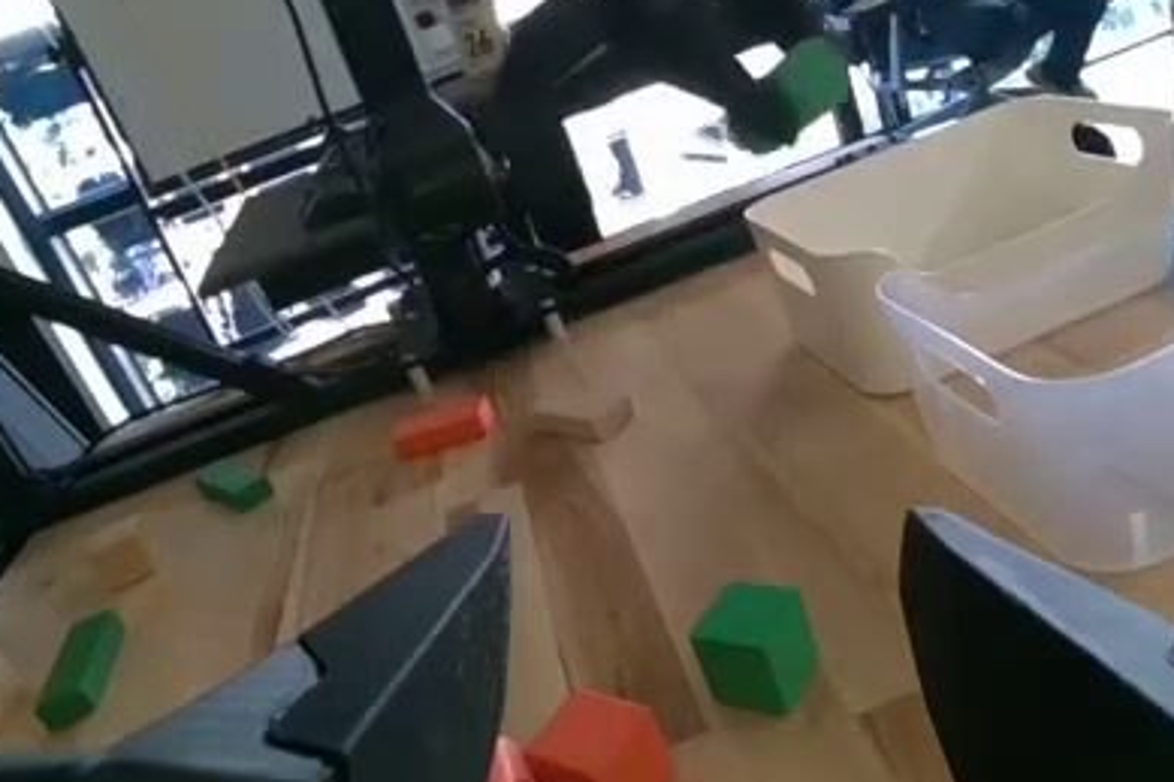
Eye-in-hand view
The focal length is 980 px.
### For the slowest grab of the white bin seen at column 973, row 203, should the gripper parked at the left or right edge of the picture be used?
left

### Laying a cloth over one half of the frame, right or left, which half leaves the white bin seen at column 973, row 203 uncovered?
left

